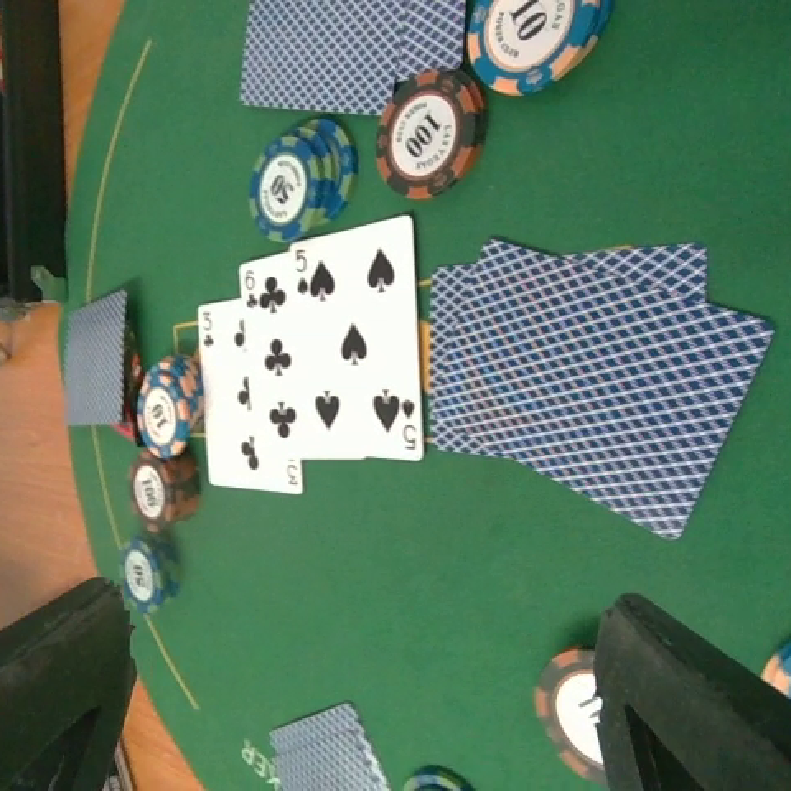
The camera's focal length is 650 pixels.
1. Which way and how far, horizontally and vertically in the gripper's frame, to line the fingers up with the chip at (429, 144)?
Right 1.8 cm, up 5.4 cm.
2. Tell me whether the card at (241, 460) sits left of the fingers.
Yes.
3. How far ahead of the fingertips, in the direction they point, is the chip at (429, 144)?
15.2 cm.
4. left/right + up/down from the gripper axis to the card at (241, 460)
Left 5.9 cm, down 8.2 cm.
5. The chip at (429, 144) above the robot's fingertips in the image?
Yes.
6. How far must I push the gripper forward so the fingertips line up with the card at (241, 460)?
17.8 cm.
